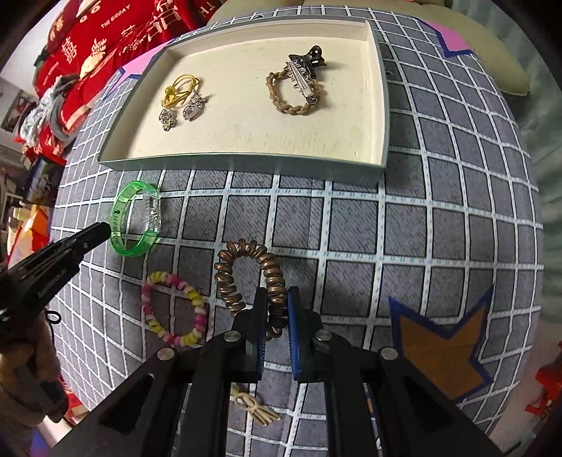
### Say the depth of the checked cloth located at (422, 246). No need to be exact. Reply in plain English.
That's 0.13 m.

### How far apart, point to point, are pixel (371, 289) and pixel (431, 262)? No need to be exact. Reply in plain English.
I'd say 0.05 m.

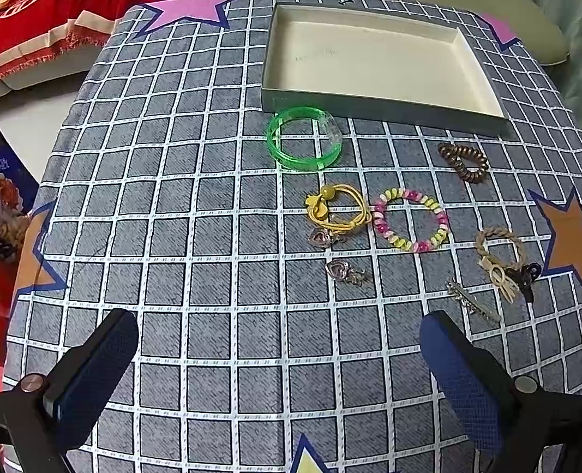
### Say the depth of pixel (431, 190). No need to be exact. Reply in plain English.
That's 0.31 m.

### How far apart, point to point, are the empty shallow white box located at (377, 60) and the grey checked cloth located at (219, 224)? No need to be exact. Reply in plain English.
I'd say 0.30 m.

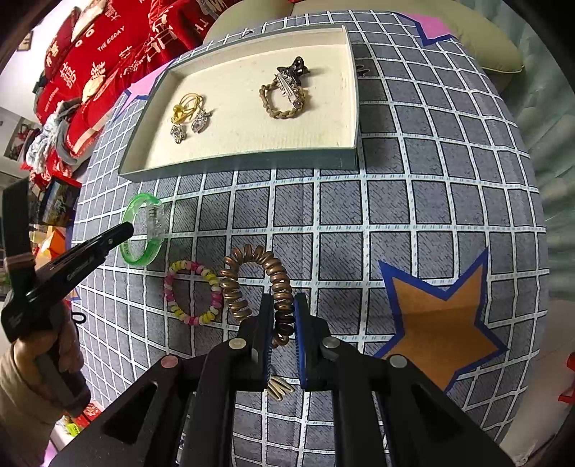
### Say the depth of the hair clip located at (293, 77). No need to be exact. Reply in plain English.
That's 0.18 m.

### How far apart, point to point, are the hair clip located at (293, 77) and pixel (451, 324)? No need to be exact. Reply in plain English.
I'd say 0.28 m.

